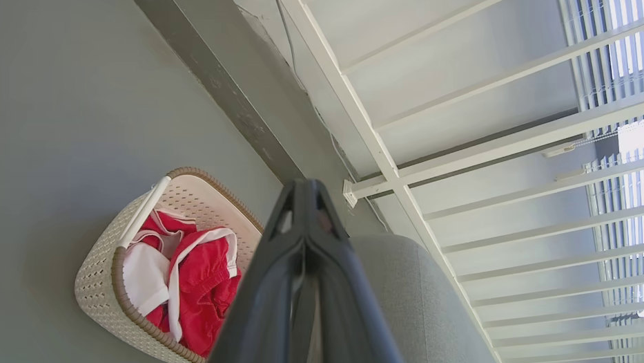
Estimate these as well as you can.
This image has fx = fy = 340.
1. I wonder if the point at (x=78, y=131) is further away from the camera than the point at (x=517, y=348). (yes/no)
no
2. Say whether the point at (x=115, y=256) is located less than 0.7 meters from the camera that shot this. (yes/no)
yes
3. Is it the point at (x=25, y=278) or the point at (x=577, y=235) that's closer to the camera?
the point at (x=25, y=278)
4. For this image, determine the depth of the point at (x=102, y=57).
0.530 meters
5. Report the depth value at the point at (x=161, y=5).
0.629 meters
